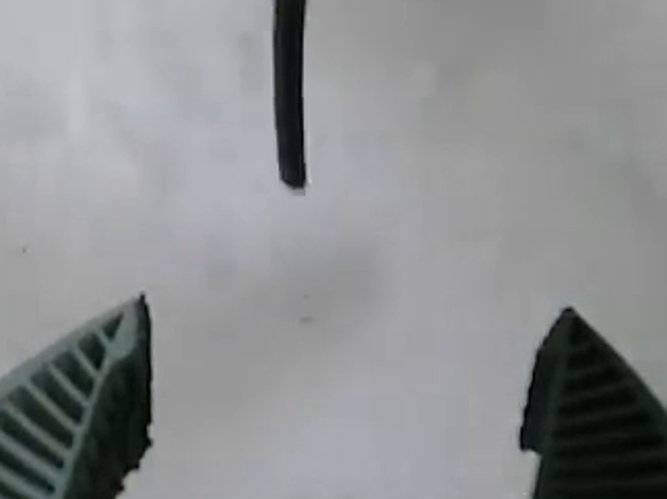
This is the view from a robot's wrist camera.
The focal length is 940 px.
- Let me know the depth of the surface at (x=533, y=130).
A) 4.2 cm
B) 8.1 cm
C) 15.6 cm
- C
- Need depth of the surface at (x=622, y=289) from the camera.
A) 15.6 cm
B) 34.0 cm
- A
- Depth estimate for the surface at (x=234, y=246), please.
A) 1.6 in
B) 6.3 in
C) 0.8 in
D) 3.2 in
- B
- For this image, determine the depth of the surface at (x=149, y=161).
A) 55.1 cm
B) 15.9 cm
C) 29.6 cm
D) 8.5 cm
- B
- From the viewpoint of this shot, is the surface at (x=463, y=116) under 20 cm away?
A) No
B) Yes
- B
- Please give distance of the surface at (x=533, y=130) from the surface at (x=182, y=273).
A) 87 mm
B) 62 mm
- B
